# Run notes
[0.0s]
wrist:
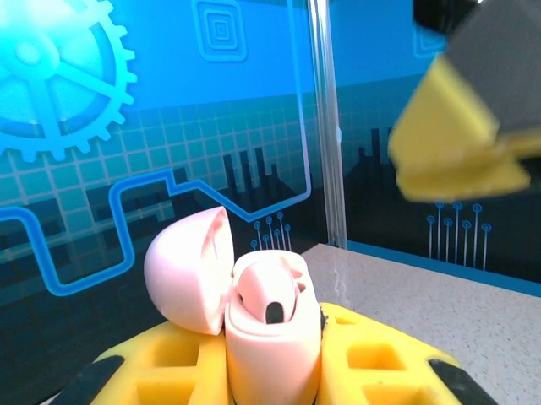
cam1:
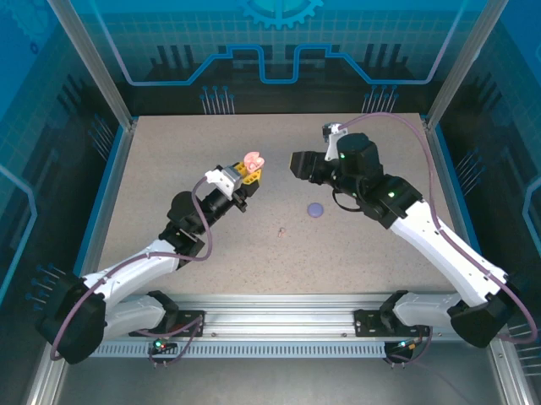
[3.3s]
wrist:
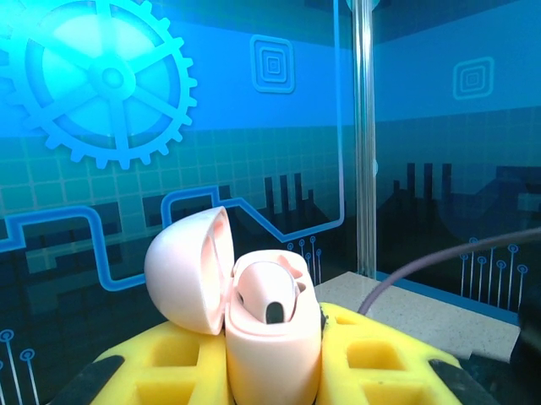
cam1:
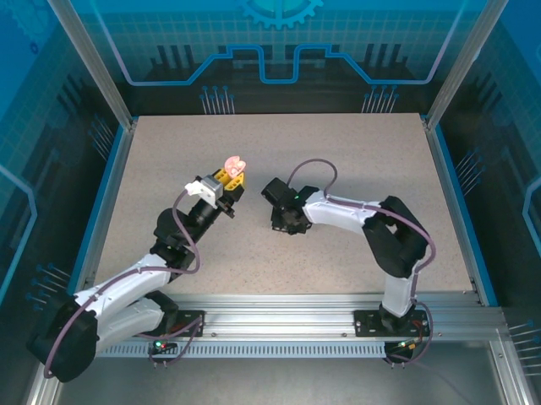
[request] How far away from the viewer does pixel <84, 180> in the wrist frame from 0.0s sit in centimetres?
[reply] 50.3 cm
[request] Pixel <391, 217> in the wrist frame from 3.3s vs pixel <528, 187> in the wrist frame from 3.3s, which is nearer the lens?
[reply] pixel <528, 187> in the wrist frame from 3.3s
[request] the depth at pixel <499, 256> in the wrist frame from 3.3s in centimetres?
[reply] 68.0 cm
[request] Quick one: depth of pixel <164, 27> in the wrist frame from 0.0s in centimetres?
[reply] 56.3 cm
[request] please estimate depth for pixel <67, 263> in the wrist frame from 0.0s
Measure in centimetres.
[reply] 49.7 cm
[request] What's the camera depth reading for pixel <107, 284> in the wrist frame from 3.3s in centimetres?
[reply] 54.5 cm
